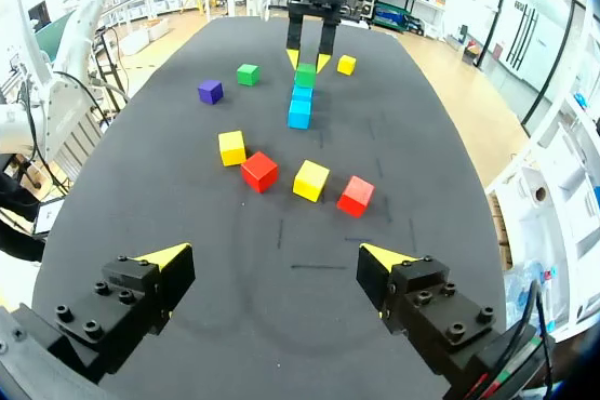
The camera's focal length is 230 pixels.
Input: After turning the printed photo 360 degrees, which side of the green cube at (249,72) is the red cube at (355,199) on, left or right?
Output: right
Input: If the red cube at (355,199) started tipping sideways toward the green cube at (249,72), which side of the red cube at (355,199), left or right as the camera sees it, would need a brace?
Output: left
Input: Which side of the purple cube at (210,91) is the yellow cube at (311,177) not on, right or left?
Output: left
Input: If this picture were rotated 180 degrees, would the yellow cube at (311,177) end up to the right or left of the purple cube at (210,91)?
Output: left
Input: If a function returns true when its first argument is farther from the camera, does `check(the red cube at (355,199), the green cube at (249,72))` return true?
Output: no
